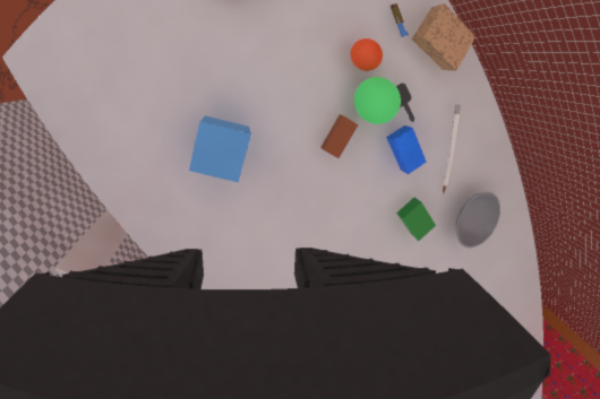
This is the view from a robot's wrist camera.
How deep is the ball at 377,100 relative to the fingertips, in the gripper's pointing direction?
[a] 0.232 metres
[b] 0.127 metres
a
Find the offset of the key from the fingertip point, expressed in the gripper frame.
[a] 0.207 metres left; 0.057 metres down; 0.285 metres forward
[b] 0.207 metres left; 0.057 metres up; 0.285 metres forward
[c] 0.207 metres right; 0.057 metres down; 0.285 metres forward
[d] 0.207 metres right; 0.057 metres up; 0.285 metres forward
d
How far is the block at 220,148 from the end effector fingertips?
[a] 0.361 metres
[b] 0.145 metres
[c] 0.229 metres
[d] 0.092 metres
c
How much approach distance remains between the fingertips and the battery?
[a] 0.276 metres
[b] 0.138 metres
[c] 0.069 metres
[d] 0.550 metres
a
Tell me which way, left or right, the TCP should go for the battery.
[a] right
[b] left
a
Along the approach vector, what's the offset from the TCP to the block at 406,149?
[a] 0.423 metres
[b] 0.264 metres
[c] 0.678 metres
b
